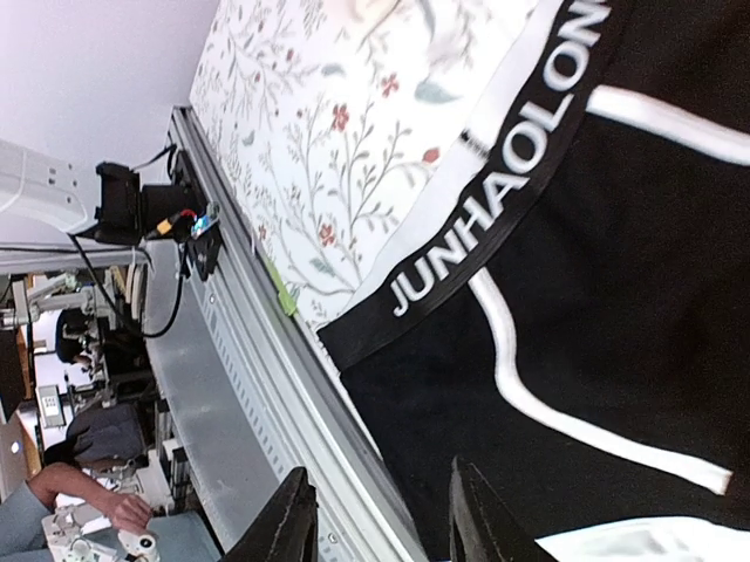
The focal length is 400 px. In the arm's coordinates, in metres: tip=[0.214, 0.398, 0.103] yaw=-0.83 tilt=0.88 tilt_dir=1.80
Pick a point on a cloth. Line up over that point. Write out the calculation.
Cloth: pixel (558, 342)
Going straight down, the gripper lands at: (538, 390)
Error right in the picture ≈ 0.008 m
Error up in the picture ≈ 0.022 m
Picture right, in the arm's axes = (cos(yaw), sin(yaw)) = (cos(-0.83), sin(-0.83)) = (0.675, -0.738)
Picture up, in the arm's axes = (-sin(yaw), cos(yaw)) = (0.738, 0.675)
Move = error right × picture right + error up × picture up = 0.008 × (0.675, -0.738) + 0.022 × (0.738, 0.675) = (0.022, 0.009) m
Target = tip + move = (0.214, 0.398) + (0.022, 0.009) = (0.236, 0.407) m
Length of the move = √(0.022² + 0.009²) = 0.024 m
Already lined up (within 0.02 m)? 0.024 ≥ 0.02, so no
